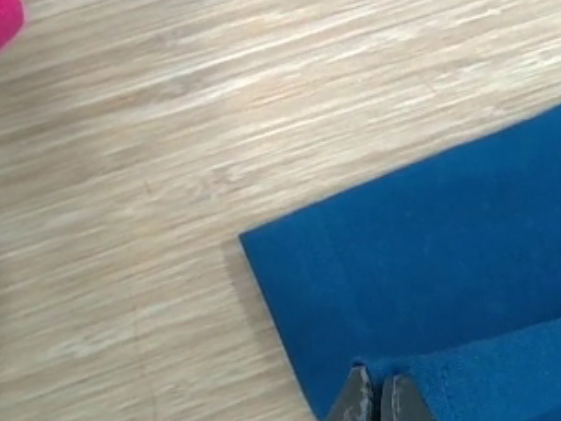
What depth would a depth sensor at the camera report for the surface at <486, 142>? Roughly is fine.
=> approximately 23 cm
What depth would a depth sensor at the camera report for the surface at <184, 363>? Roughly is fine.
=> approximately 22 cm
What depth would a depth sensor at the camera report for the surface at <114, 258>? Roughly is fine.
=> approximately 23 cm
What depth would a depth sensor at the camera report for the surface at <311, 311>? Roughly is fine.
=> approximately 22 cm
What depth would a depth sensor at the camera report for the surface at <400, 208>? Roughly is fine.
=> approximately 22 cm
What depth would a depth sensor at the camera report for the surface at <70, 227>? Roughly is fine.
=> approximately 23 cm
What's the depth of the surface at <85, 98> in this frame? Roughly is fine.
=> approximately 24 cm
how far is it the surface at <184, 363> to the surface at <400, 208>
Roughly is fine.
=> approximately 8 cm
